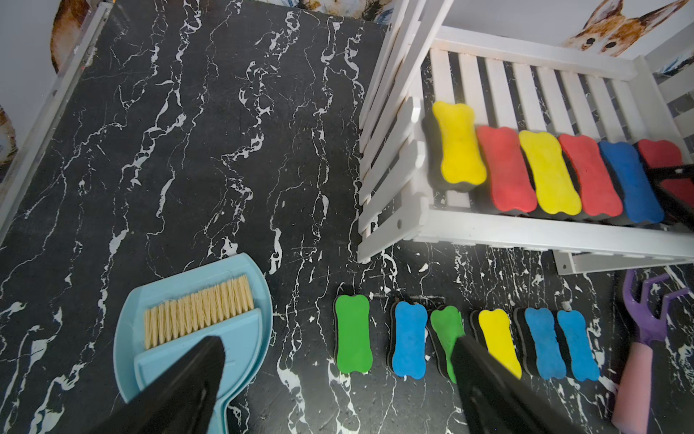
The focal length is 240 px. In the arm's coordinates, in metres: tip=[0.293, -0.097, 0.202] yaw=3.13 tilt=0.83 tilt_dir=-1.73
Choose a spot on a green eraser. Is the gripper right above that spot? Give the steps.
Green eraser: pixel (355, 357)
Going straight down, the gripper lands at: (312, 321)
Offset right in the picture ≈ 0.044 m
Offset up in the picture ≈ -0.033 m
Picture right, in the arm's axes = (cos(yaw), sin(yaw)) = (cos(3.13), sin(3.13)) = (-1.000, 0.012)
Picture up, in the arm's axes = (-sin(yaw), cos(yaw)) = (-0.012, -1.000)
Move = offset right × picture right + offset up × picture up = 0.044 × (-1.000, 0.012) + (-0.033) × (-0.012, -1.000) = (-0.044, 0.034) m
Goal = tip + move = (0.293, -0.097) + (-0.044, 0.034) = (0.249, -0.063) m
Distance to move = √((-0.044)² + 0.034²) = 0.056 m
Lined up (within 0.02 m)? 0.056 ≥ 0.02, so no
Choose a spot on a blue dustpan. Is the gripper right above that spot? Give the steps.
Blue dustpan: pixel (244, 332)
Going straight down, the gripper lands at: (312, 321)
Offset right in the picture ≈ -0.070 m
Offset up in the picture ≈ -0.009 m
Picture right, in the arm's axes = (cos(yaw), sin(yaw)) = (cos(3.13), sin(3.13)) = (-1.000, 0.012)
Picture up, in the arm's axes = (-sin(yaw), cos(yaw)) = (-0.012, -1.000)
Move = offset right × picture right + offset up × picture up = -0.070 × (-1.000, 0.012) + (-0.009) × (-0.012, -1.000) = (0.070, 0.008) m
Goal = tip + move = (0.293, -0.097) + (0.070, 0.008) = (0.363, -0.089) m
Distance to move = √(0.070² + 0.008²) = 0.070 m
Lined up (within 0.02 m)? 0.070 ≥ 0.02, so no
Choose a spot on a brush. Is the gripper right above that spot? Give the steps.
Brush: pixel (174, 318)
Going straight down, the gripper lands at: (312, 321)
Offset right in the picture ≈ -0.141 m
Offset up in the picture ≈ 0.004 m
Picture right, in the arm's axes = (cos(yaw), sin(yaw)) = (cos(3.13), sin(3.13)) = (-1.000, 0.012)
Picture up, in the arm's axes = (-sin(yaw), cos(yaw)) = (-0.012, -1.000)
Move = offset right × picture right + offset up × picture up = -0.141 × (-1.000, 0.012) + 0.004 × (-0.012, -1.000) = (0.141, -0.006) m
Goal = tip + move = (0.293, -0.097) + (0.141, -0.006) = (0.434, -0.103) m
Distance to move = √(0.141² + (-0.006)²) = 0.141 m
Lined up (within 0.02 m)? 0.141 ≥ 0.02, so no
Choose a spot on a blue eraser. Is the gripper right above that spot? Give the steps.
Blue eraser: pixel (569, 318)
Going straight down, the gripper lands at: (312, 321)
Offset right in the picture ≈ 0.315 m
Offset up in the picture ≈ -0.001 m
Picture right, in the arm's axes = (cos(yaw), sin(yaw)) = (cos(3.13), sin(3.13)) = (-1.000, 0.012)
Picture up, in the arm's axes = (-sin(yaw), cos(yaw)) = (-0.012, -1.000)
Move = offset right × picture right + offset up × picture up = 0.315 × (-1.000, 0.012) + (-0.001) × (-0.012, -1.000) = (-0.315, 0.005) m
Goal = tip + move = (0.293, -0.097) + (-0.315, 0.005) = (-0.022, -0.092) m
Distance to move = √((-0.315)² + 0.005²) = 0.315 m
Lined up (within 0.02 m)? 0.315 ≥ 0.02, so no
